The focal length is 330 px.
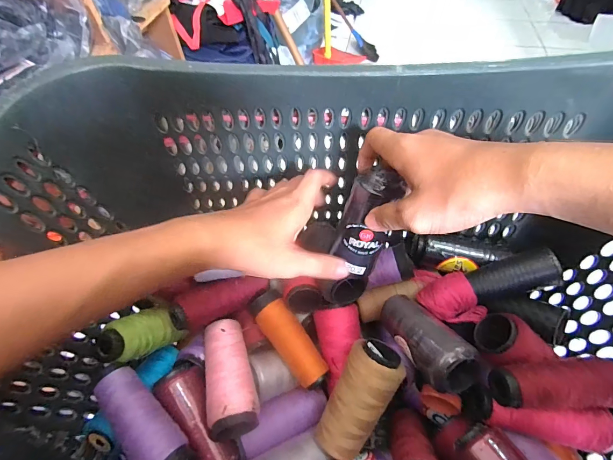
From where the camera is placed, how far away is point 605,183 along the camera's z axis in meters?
0.153

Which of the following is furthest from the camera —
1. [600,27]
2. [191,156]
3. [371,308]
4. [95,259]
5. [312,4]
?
[312,4]

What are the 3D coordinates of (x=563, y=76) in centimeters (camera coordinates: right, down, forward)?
(20.1, -12.0, 25.8)

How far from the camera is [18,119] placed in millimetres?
253

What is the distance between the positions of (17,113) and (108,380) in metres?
0.243

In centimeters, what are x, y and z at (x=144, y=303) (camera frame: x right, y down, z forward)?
(-19.5, 8.9, 39.7)

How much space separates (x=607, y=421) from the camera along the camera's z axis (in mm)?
288

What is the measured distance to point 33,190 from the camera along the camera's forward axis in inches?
10.54

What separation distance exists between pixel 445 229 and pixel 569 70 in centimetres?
16.9

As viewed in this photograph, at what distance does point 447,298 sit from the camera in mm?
351

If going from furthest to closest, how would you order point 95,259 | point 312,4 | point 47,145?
point 312,4, point 47,145, point 95,259

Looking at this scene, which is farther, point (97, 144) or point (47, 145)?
point (97, 144)

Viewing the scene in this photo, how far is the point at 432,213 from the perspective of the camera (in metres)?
0.214

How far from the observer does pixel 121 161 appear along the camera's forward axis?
0.337 metres

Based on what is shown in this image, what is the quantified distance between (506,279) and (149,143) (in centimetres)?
39.9

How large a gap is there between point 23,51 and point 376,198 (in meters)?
0.718

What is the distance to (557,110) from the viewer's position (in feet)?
0.926

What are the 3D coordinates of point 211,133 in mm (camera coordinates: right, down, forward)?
(-98, -99, 338)

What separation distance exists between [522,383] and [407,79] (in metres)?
0.271

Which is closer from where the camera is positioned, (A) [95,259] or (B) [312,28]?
(A) [95,259]

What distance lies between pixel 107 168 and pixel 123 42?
0.629m

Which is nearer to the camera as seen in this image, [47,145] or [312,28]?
[47,145]

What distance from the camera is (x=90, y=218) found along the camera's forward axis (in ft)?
1.055
